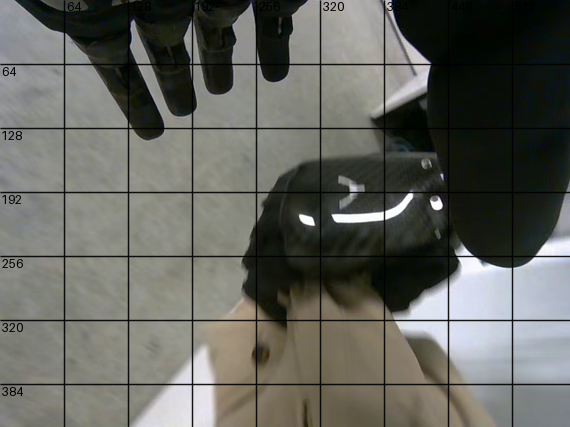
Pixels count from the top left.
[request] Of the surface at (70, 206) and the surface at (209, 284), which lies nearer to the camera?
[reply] surface at (70, 206)
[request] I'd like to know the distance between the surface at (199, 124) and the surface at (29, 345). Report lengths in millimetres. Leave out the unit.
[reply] 582
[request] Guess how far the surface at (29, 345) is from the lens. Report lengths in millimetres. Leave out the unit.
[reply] 512
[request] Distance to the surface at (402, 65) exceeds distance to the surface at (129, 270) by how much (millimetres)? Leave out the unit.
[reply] 1671
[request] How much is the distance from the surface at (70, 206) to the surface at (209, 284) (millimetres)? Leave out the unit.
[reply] 314
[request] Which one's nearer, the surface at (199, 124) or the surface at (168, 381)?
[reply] surface at (168, 381)
